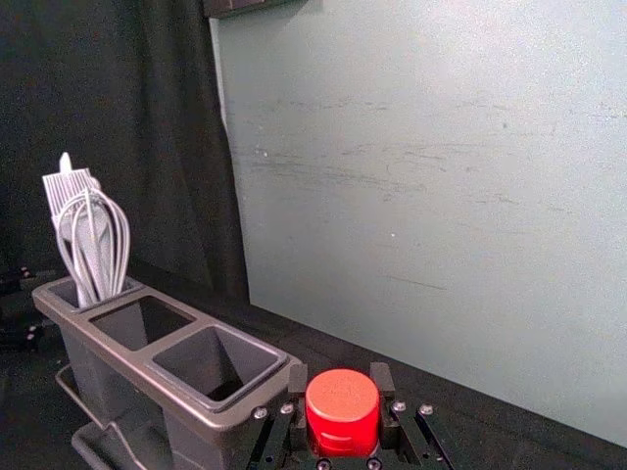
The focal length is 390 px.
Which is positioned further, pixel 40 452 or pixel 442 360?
pixel 442 360

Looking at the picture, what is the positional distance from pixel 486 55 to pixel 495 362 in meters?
0.52

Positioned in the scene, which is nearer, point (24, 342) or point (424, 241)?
point (24, 342)

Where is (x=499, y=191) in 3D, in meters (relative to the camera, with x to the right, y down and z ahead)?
(0.296, -0.071, 0.611)

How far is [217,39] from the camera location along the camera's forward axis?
0.86 m

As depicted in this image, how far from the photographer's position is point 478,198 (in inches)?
24.89

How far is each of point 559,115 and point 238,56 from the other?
63.7 cm

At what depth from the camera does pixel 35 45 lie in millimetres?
693

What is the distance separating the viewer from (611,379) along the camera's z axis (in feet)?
1.93

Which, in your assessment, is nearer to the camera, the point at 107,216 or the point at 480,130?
the point at 107,216

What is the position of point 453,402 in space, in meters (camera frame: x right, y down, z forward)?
(0.143, 0.170, 0.390)

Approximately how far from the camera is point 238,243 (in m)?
1.00

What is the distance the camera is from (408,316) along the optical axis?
0.78 metres

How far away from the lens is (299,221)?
0.88 metres

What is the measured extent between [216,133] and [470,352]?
2.361 feet

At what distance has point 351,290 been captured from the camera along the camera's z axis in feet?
2.79

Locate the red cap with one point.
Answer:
[343,407]

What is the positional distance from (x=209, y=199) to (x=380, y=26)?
0.54 m
